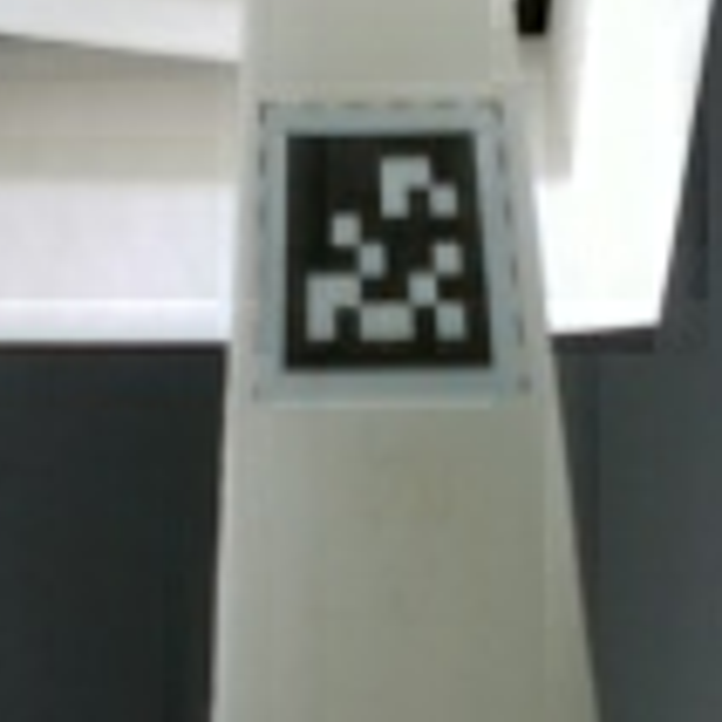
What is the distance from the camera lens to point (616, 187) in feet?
0.657

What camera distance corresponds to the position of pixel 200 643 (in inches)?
11.00

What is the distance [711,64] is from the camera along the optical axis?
0.225 metres

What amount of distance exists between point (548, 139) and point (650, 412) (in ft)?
0.221

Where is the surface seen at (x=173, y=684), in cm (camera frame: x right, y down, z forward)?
(-5.0, 4.9, 28.4)

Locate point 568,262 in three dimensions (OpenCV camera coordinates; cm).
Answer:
(3.9, -1.0, 20.6)

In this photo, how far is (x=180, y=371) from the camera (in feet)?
0.815

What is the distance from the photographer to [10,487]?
259mm

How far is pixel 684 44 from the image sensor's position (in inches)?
7.50

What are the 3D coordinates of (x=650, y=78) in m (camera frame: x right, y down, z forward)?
(0.051, -0.028, 0.193)

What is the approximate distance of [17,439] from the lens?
25.4 cm

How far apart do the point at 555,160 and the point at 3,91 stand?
10.4 centimetres

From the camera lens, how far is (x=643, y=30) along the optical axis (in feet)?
0.621

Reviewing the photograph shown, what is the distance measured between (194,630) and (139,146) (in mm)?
99

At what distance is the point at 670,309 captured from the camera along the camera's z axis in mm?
246

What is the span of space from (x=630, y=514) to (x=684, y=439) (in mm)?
17
